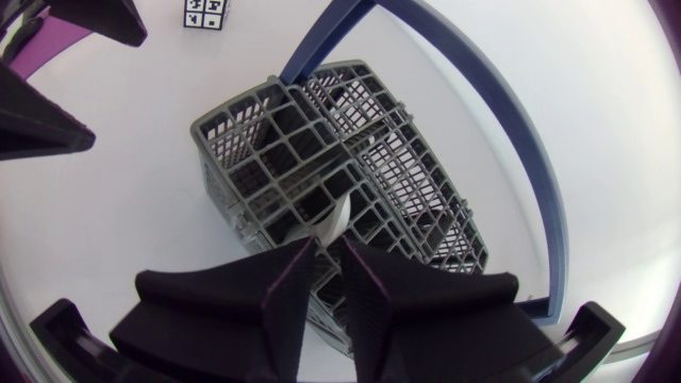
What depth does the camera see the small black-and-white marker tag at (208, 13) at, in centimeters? 23.8
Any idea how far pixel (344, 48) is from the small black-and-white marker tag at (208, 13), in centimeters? 22.8
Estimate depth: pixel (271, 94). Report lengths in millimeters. 137
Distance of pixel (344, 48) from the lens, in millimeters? 366
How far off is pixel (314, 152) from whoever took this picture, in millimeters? 138
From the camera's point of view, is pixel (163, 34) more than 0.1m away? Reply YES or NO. YES
